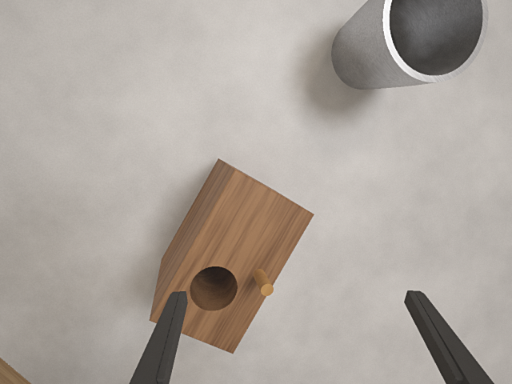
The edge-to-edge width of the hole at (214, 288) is 1 in.
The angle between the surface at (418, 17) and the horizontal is 85 deg.
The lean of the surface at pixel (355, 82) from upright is 6 deg.
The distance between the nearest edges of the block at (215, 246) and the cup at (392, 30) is 3 in.
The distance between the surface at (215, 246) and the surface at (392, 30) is 7 in.
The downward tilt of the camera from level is 75 deg.
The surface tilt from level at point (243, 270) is 0 deg.
